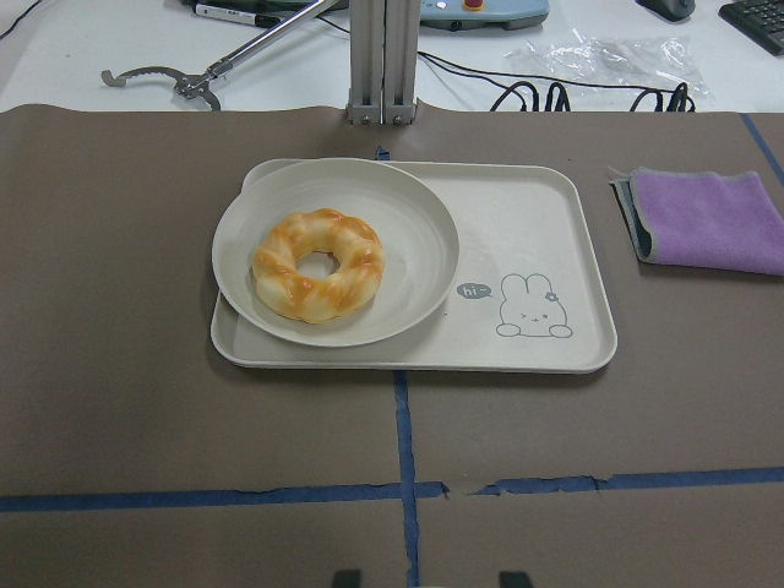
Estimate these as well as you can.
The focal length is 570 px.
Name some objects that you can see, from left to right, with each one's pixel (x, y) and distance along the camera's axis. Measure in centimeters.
metal grabber tool: [186, 86], 77.1 cm
bread ring: [359, 251], 44.8 cm
white plate: [418, 233], 49.4 cm
white tray: [528, 294], 47.0 cm
clear plastic bag: [664, 64], 88.0 cm
purple cloth: [701, 219], 51.1 cm

